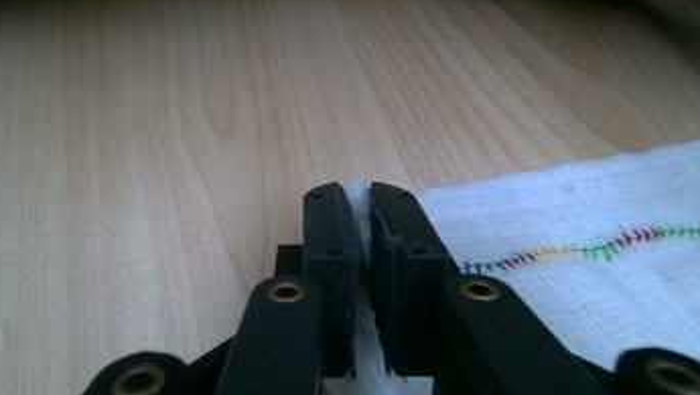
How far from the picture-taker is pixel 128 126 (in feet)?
0.397

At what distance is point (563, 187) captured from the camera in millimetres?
125

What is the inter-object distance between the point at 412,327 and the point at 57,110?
0.377 feet

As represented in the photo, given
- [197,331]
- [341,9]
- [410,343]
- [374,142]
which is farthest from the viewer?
[341,9]

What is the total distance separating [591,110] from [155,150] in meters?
0.137

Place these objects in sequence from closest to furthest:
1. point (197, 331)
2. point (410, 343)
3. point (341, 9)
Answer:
1. point (410, 343)
2. point (197, 331)
3. point (341, 9)

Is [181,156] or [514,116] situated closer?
[181,156]

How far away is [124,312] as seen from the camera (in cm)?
9.9

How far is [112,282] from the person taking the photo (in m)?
0.101

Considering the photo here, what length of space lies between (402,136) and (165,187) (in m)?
0.069

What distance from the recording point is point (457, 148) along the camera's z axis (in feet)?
0.440

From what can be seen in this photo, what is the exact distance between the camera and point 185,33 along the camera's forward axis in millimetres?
140

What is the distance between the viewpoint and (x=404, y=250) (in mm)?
74

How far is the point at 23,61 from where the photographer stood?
0.413 feet

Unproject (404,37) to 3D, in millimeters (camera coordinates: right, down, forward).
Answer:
(19, -55, 153)

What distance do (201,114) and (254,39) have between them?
3.5 cm

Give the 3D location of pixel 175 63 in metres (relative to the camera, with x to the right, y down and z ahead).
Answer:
(-0.055, -0.042, 0.134)

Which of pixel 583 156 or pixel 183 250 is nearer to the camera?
pixel 183 250

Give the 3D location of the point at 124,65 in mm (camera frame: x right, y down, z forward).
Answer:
(-70, -41, 131)

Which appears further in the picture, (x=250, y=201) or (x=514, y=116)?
(x=514, y=116)

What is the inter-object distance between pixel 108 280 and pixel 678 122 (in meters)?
0.179

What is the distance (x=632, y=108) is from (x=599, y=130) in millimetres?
18

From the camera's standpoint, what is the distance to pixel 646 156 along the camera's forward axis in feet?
0.468
